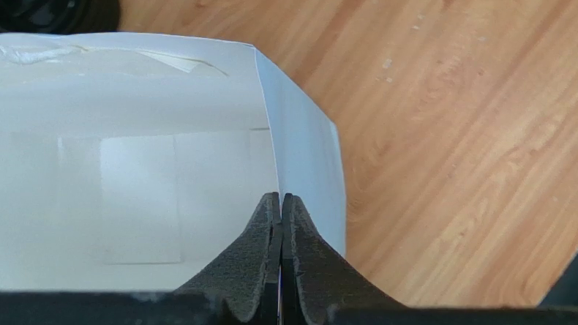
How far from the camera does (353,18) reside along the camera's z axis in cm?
40.0

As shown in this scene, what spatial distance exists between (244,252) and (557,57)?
382 mm

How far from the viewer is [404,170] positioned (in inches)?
15.58

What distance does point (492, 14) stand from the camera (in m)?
0.39

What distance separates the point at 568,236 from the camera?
0.38 metres

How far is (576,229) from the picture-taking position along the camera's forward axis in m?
0.38

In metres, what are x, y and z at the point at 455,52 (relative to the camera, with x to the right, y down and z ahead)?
(0.138, -0.092, 0.392)

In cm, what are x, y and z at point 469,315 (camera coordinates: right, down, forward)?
(1.2, 1.0, 3.3)

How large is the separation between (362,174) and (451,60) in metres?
0.12

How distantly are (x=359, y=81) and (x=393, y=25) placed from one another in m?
0.06

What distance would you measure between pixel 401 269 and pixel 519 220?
0.10m

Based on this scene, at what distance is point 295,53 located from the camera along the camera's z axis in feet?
1.33

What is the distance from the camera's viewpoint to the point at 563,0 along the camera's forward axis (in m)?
0.38

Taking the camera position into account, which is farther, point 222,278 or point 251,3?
point 251,3

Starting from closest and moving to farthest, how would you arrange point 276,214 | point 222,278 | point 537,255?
point 222,278, point 276,214, point 537,255

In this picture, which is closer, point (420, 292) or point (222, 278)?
point (222, 278)

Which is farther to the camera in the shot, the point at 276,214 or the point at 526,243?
the point at 526,243

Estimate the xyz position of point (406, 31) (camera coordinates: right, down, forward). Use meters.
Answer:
(0.098, -0.110, 0.396)

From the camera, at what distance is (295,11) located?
1.327ft

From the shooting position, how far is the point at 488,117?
1.277ft

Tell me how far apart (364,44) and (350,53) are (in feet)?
0.05

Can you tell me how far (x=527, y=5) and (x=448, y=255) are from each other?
0.706ft

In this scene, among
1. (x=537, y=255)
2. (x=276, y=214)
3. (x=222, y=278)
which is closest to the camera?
(x=222, y=278)
